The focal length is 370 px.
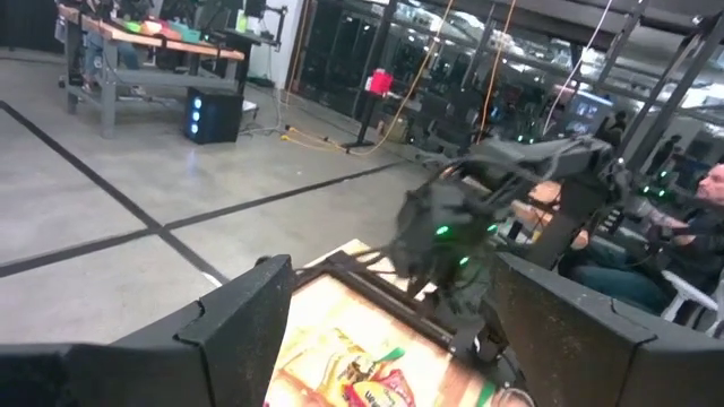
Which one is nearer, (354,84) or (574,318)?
(574,318)

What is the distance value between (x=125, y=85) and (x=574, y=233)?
12.673ft

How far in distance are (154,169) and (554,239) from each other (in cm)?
304.2

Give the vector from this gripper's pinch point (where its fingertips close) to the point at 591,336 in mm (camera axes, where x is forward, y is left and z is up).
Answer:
(-42, -32, -5)

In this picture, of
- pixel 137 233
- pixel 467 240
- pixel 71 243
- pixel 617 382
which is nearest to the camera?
pixel 617 382

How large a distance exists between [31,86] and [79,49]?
876 millimetres

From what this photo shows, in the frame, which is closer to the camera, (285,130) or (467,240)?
(467,240)

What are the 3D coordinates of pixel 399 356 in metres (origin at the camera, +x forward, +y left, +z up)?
(0.661, -0.064, -0.271)

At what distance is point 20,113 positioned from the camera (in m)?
3.024

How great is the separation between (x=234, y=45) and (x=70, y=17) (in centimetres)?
133.3

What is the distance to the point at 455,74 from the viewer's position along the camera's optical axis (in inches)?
181.76

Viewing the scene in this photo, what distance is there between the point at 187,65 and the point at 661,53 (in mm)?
4493

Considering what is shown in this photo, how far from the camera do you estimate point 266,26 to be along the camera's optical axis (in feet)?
14.505

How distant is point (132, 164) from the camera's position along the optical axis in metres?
2.831

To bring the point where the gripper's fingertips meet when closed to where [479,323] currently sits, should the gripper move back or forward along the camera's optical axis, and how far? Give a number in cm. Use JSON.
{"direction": "forward", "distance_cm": 36.9}

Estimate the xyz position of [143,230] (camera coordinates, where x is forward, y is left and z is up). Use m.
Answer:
(2.176, 1.324, -0.138)

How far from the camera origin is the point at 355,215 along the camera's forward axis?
3.194 m

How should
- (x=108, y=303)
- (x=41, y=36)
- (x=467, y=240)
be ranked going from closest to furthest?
1. (x=467, y=240)
2. (x=108, y=303)
3. (x=41, y=36)

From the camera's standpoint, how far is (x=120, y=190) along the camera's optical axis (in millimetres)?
2463

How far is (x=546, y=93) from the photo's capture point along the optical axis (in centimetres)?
418.1

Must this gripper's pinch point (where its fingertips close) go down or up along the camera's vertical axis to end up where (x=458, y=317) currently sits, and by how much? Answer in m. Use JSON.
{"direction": "down", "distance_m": 0.120}

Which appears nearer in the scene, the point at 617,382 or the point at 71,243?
the point at 617,382

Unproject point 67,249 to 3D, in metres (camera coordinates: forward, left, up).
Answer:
(1.855, 1.522, -0.217)

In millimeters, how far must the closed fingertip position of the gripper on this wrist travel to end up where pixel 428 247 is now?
325

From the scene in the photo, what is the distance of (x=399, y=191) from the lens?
4039mm

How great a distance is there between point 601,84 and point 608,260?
239.8cm

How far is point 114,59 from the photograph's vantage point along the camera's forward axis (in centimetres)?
295.2
